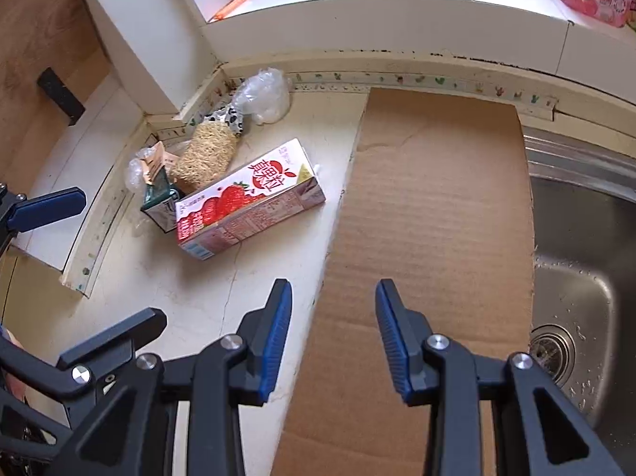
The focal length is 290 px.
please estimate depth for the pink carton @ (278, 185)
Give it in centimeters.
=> about 22.7 centimeters
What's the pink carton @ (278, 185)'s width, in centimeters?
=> about 5.6 centimeters
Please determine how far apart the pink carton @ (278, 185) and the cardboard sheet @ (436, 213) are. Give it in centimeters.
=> about 12.5 centimeters
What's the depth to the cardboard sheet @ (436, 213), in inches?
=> about 8.5 inches
